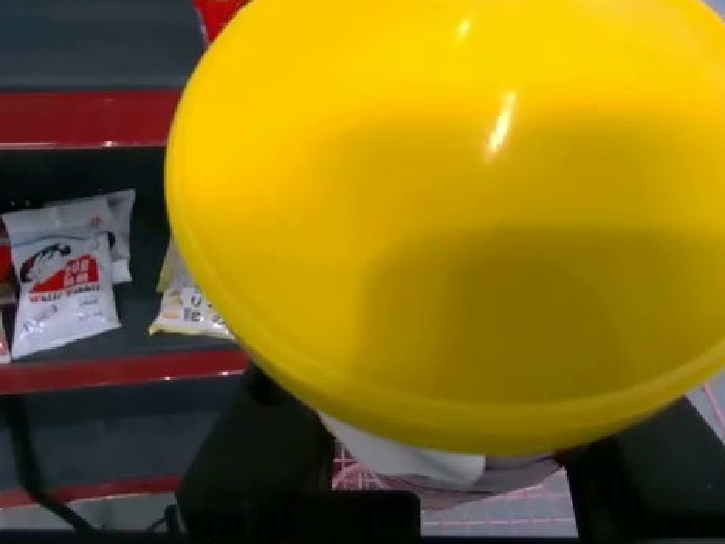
Tell me the depth offset from the surface at column 54, row 75 to the surface at column 95, row 220.
a. 5 inches
b. 15 inches
c. 9 inches
d. 26 inches
b
Tell me the depth offset from the surface at column 17, row 251 to the surface at column 183, row 413.
a. 26 inches
b. 12 inches
c. 6 inches
b
Tell me the depth offset from the surface at column 85, row 320 to the surface at column 138, row 448.
a. 27 inches
b. 58 inches
c. 126 inches
d. 12 inches
d
what's the real distance the surface at column 183, row 413 to the surface at column 17, row 251
a. 38 inches
b. 18 inches
b
Compute the norm of the vector from the surface at column 85, row 320 to the surface at column 95, row 220.
a. 3 inches
b. 6 inches
c. 2 inches
d. 10 inches
b
Camera-to-surface at column 84, row 120 range?
a. 6 inches
b. 10 inches
c. 4 inches
d. 15 inches
d
